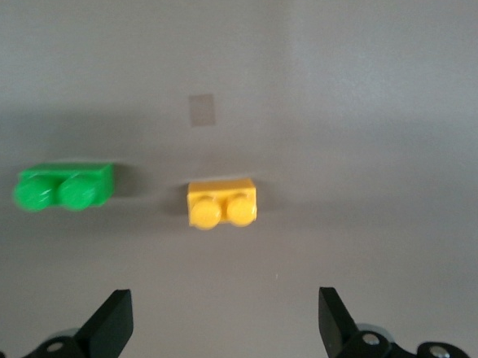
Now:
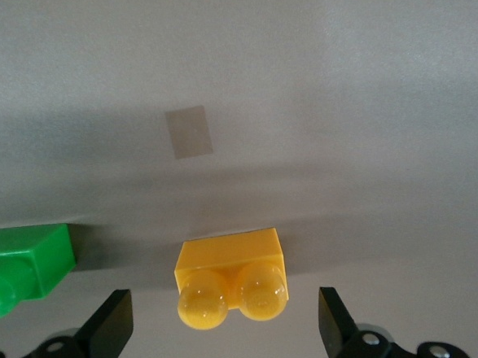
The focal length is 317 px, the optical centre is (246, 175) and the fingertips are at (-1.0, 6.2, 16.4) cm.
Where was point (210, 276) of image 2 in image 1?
[208, 200]
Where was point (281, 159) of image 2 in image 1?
[258, 132]
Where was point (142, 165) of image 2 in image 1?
[168, 129]
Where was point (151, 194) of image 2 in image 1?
[172, 148]
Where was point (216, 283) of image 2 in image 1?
[213, 203]
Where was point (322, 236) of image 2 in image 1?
[281, 185]
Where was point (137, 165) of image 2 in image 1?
[164, 128]
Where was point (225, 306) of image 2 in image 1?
[218, 216]
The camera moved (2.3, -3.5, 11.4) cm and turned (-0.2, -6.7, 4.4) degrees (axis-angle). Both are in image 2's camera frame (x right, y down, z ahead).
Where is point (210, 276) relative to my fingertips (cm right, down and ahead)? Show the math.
In image 1: (208, 200)
Lens distortion: small
Corrected for the turn = (208, 200) rotated by (0.2, 6.7, -4.4) degrees = (247, 200)
Shift in y = 200 - 276 = -76 px
Pixels from centre = 200 - 175 = 25 px
Depth = (focal length · move down - pixels from centre · move ahead) / shift = (317 · (-3.5) - 25 · 11.4) / (-76) = (-1109.5 - 285) / (-76) = -1394.5 / (-76) = 18.3 cm
Right of the camera = (x - centre x) · depth / focal length = (210 - 246) · 18.3 / 317 = -2.1 cm
Down from the camera = (y - centre y) · depth / focal length = (276 - 175) · 18.3 / 317 = 5.8 cm
Offset = (right, down, depth) - fingertips = (-2.1, 5.8, 18.3) - (-1.0, 6.2, 16.4) = (-1.1, -0.4, 1.9) cm
Between the fingers? no
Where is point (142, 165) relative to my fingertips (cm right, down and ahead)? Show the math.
In image 1: (168, 129)
Lens distortion: small
Corrected for the turn = (168, 129) rotated by (0.2, 6.7, -4.4) degrees = (203, 133)
Shift in x = 203 - 142 = 61 px
Pixels from centre = 203 - 246 = -43 px
Depth = (focal length · move right - pixels from centre · move ahead) / shift = (317 · 2.3 - (-43) · 11.4) / 61 = (729.1 - (-490.2)) / 61 = 1219.3 / 61 = 20.0 cm
Right of the camera = (x - centre x) · depth / focal length = (142 - 246) · 20.0 / 317 = -6.6 cm
Down from the camera = (y - centre y) · depth / focal length = (165 - 175) · 20.0 / 317 = -0.6 cm
Offset = (right, down, depth) - fingertips = (-6.6, -0.6, 20.0) - (-1.0, 6.2, 16.4) = (-5.6, -6.8, 3.6) cm
Between the fingers? no
